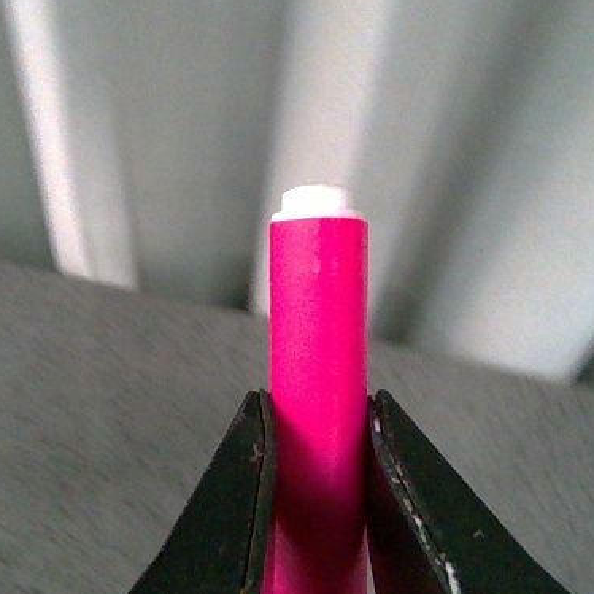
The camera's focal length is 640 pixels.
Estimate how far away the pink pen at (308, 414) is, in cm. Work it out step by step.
Actual size: about 1.3 cm
Edges: (275, 414), (364, 414)
Size in the image = 364 - 275 = 89 px
Depth = focal length * actual size / size in the image = 640 * 1.3 / 89 = 9.3 cm
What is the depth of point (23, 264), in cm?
35.9
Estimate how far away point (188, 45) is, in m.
0.28
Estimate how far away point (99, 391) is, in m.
0.31
